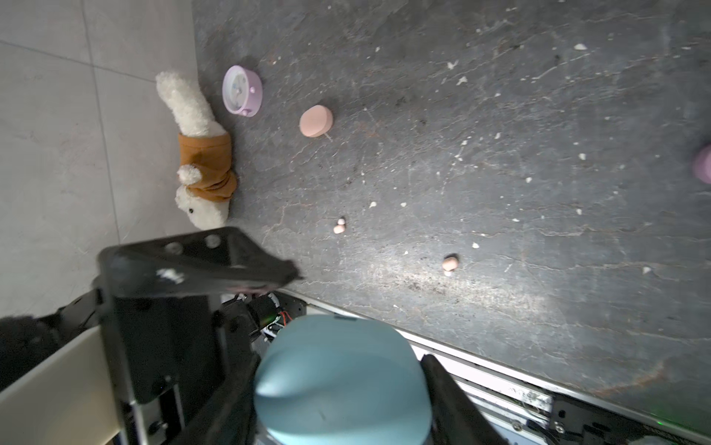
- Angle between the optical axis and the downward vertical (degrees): 31°
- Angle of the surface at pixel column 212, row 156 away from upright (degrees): 3°
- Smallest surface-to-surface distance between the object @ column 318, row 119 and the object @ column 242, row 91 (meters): 0.130 m
